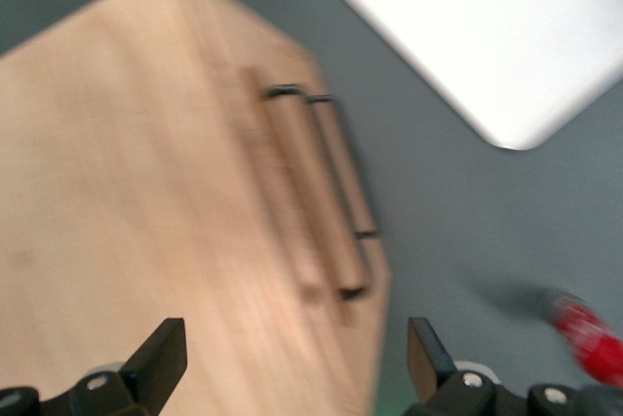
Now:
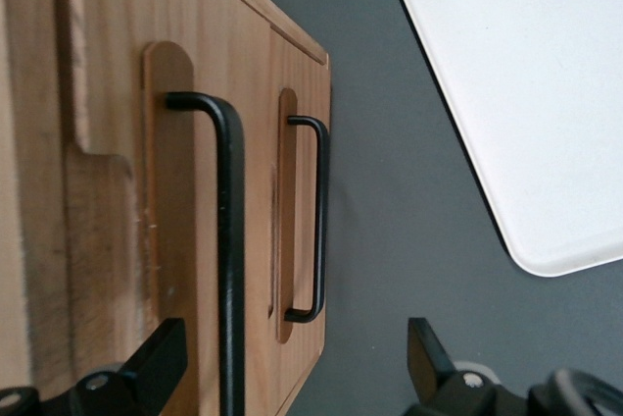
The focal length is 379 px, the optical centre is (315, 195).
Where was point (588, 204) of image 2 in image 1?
[537, 88]
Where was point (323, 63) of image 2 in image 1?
[313, 59]
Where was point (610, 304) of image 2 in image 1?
[581, 152]
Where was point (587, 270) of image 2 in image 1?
[555, 134]
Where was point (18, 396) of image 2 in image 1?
on the gripper
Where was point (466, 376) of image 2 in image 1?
on the gripper
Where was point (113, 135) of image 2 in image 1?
[260, 121]
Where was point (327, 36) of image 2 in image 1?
[306, 41]
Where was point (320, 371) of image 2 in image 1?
[394, 293]
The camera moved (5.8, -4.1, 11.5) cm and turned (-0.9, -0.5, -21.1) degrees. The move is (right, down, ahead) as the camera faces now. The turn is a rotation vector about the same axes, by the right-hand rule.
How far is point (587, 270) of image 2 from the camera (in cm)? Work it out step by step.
Match in image 1: (555, 134)
Lens distortion: small
Without the rotation = (555, 134) rotated by (0.9, 0.5, 21.1) degrees = (567, 219)
Shift in y = 219 − 270 = -51 px
Pixels from centre = 219 − 195 = 24 px
Depth = (focal length × move down − pixels from centre × move ahead) / shift = (379 × (-4.1) − 24 × 11.5) / (-51) = (-1553.9 − 276) / (-51) = -1829.9 / (-51) = 35.9 cm
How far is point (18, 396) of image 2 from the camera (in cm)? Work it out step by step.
Match in image 1: it moves with the camera, so can't triangulate
Depth ≈ 9.5 cm
